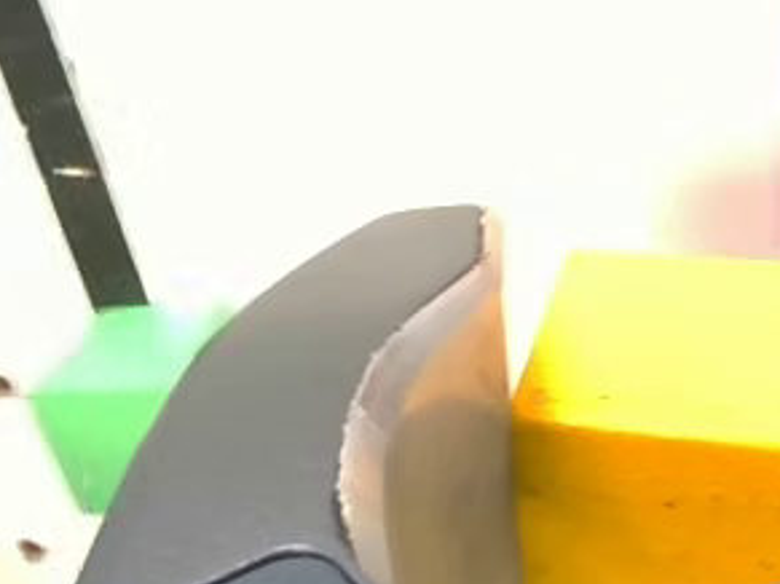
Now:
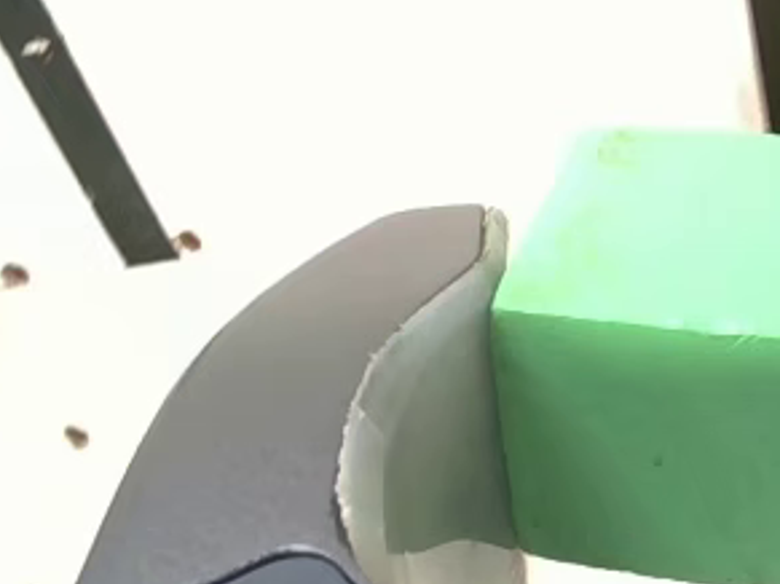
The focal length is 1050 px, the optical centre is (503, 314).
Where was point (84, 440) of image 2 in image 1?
[40, 553]
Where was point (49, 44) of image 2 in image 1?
[86, 170]
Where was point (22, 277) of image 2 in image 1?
[5, 389]
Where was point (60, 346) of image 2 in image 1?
[32, 460]
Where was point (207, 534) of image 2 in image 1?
on the gripper
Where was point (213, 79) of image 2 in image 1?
[256, 227]
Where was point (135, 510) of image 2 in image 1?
on the gripper
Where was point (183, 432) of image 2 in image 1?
on the gripper
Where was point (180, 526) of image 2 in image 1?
on the gripper
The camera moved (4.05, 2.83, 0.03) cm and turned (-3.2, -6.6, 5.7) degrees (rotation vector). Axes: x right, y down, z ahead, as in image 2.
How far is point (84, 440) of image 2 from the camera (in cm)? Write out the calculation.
Same point in image 1: (40, 553)
Lens distortion: small
Without the rotation = (40, 553) rotated by (3.2, 6.6, -5.7) degrees = (204, 520)
Disparity in x = 204 − 84 = 120 px
Pixels from centre = 204 − 503 = -299 px
Depth = (focal length × move right − pixels from centre × move ahead) / disparity = (1050 × 4.05 − (-299) × 0.03) / 120 = (4252.5 − (-8.97)) / 120 = 4261.47 / 120 = 35.5 cm
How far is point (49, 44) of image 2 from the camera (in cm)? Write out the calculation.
Same point in image 1: (86, 170)
Lens distortion: small
Without the rotation = (86, 170) rotated by (3.2, 6.6, -5.7) degrees = (203, 152)
Disparity in x = 203 − 49 = 154 px
Pixels from centre = 203 − 503 = -300 px
Depth = (focal length × move right − pixels from centre × move ahead) / disparity = (1050 × 4.05 − (-300) × 0.03) / 154 = (4252.5 − (-9)) / 154 = 4261.5 / 154 = 27.7 cm
